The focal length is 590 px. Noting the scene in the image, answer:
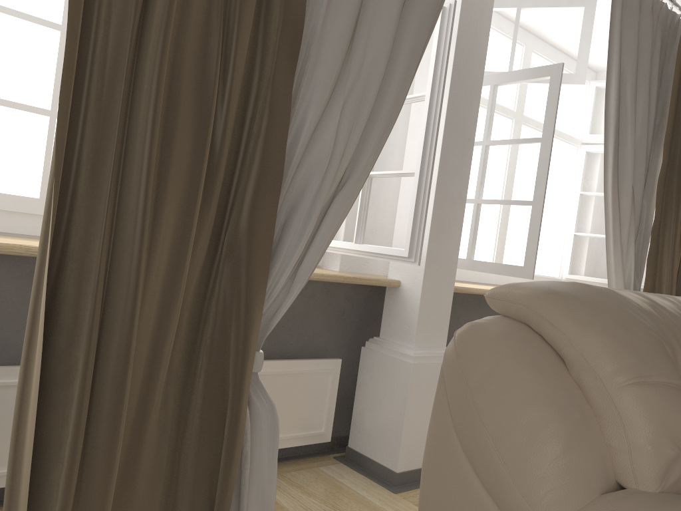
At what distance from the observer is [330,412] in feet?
8.06

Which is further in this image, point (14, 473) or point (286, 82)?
point (286, 82)

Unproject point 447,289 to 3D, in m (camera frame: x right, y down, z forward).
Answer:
(0.45, 0.14, 2.46)

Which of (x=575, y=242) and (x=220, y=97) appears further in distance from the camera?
(x=575, y=242)

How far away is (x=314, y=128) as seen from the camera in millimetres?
1534

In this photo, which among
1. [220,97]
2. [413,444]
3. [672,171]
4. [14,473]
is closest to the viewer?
[14,473]

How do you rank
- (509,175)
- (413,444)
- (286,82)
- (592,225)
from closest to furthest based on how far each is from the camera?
(286,82) < (413,444) < (509,175) < (592,225)

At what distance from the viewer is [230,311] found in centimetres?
137

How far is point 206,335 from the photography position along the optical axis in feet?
4.60

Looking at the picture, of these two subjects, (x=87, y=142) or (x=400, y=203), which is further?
(x=400, y=203)

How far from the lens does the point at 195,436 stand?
1.36 meters

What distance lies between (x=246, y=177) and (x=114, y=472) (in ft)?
2.20

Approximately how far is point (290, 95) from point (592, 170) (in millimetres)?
3116

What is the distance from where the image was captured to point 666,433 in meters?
1.09

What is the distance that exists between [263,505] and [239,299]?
0.57 metres

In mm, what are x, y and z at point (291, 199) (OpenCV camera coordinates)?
(-129, -147, 1559)

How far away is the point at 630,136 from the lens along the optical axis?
2558mm

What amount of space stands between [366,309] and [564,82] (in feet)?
4.65

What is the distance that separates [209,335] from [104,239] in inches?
14.0

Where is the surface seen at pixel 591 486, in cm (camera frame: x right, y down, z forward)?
(46, 42, 107)

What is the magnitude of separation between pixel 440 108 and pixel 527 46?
69.3 inches

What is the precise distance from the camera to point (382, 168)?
266cm

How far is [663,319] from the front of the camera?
1372 mm
